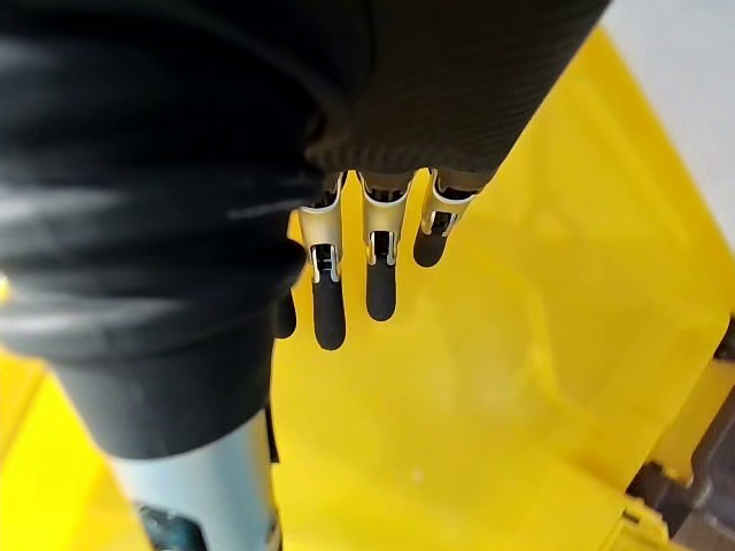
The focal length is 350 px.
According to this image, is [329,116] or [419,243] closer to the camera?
[329,116]

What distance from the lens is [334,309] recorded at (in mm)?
137

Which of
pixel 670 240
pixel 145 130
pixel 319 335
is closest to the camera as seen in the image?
pixel 145 130

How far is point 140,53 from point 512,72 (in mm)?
50

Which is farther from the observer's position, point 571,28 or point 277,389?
point 277,389

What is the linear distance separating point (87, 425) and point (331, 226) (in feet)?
0.292

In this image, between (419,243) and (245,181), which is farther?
(419,243)

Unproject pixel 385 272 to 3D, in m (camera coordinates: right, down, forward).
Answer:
(0.012, -0.007, 0.145)

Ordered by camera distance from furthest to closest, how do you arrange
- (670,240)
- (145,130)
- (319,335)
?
(670,240) > (319,335) > (145,130)

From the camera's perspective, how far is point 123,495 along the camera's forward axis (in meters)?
0.148

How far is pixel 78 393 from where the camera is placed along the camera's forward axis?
0.048 meters

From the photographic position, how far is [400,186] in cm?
11.1

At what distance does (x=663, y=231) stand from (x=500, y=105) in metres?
0.228

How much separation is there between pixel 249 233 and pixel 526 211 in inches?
7.04

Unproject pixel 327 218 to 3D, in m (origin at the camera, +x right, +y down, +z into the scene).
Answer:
(-0.010, -0.024, 0.120)

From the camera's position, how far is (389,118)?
0.061 metres

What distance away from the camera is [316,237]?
123mm

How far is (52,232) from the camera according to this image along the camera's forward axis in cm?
4.0

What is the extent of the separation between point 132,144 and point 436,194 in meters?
0.099

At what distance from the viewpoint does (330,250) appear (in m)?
0.129

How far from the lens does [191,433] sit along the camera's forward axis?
52 millimetres

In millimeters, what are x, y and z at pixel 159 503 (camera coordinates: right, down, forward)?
(-30, 33, 53)
